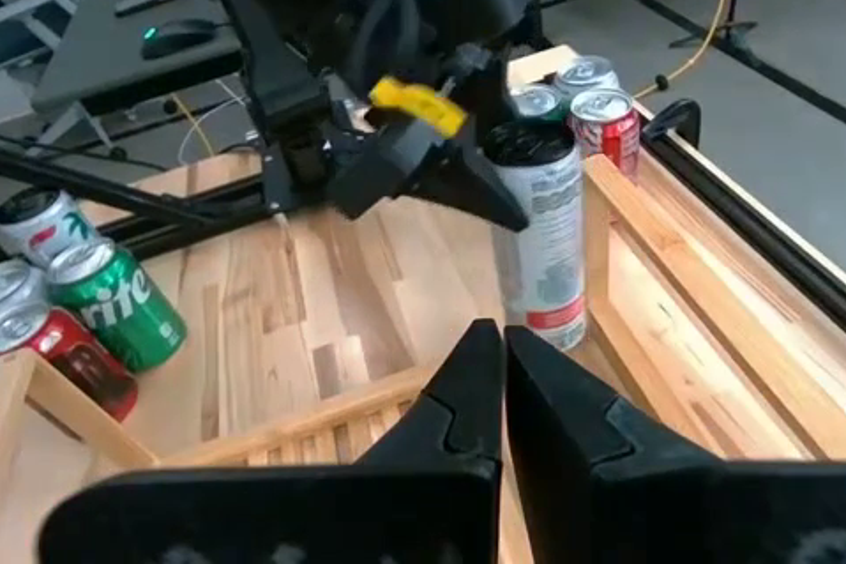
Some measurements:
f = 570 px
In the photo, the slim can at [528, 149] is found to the right of the gripper.
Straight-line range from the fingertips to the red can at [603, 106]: 436 millimetres.
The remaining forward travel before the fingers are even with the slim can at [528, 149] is 226 millimetres.
